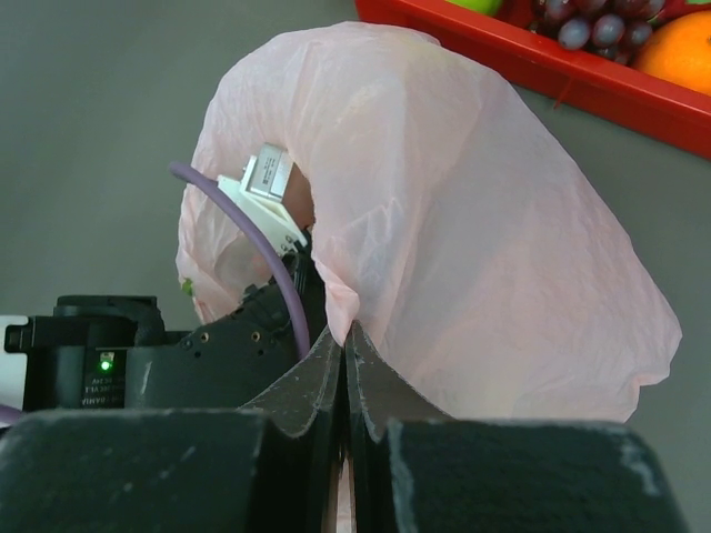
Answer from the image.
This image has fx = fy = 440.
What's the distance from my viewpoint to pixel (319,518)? approximately 6.3 cm
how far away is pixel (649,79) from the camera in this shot approximately 30.0 cm
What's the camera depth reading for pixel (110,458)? approximately 3.1 cm
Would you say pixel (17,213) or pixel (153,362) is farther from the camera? pixel (17,213)
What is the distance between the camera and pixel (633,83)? approximately 30.1 cm
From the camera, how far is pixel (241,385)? approximately 18.5 cm
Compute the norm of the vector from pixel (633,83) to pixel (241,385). approximately 32.4 cm
